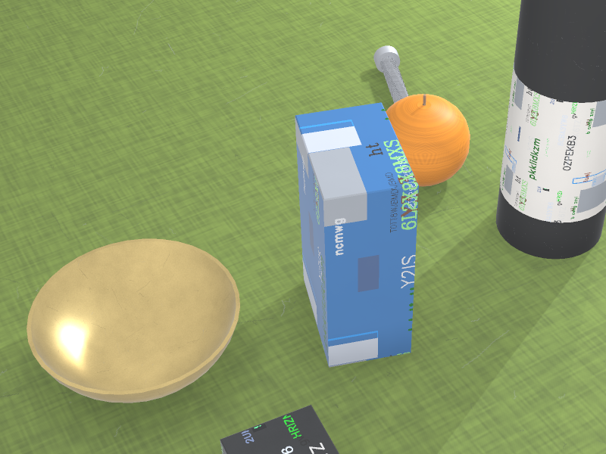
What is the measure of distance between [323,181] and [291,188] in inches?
10.00

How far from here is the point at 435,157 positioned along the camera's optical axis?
867 mm

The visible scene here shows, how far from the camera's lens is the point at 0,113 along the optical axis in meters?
1.023

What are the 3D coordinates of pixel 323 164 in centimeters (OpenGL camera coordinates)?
(1.3, 4.1, -68.1)

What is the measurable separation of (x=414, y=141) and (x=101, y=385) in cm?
32.4

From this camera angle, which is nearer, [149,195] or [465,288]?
[465,288]

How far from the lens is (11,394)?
0.758 meters

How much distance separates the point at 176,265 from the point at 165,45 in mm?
376

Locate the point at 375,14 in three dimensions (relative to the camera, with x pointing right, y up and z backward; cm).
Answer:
(7.9, 23.3, -113.5)

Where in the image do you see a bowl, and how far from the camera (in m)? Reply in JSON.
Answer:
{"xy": [134, 319], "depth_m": 0.803}

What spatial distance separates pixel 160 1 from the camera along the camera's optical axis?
3.856 feet

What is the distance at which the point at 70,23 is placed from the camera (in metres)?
1.147

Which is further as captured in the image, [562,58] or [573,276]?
[573,276]

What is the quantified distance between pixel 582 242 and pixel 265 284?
0.848 feet

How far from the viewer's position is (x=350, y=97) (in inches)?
40.19

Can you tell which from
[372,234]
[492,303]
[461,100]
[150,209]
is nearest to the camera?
[372,234]

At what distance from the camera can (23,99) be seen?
1.040 metres

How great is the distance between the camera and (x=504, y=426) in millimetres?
720
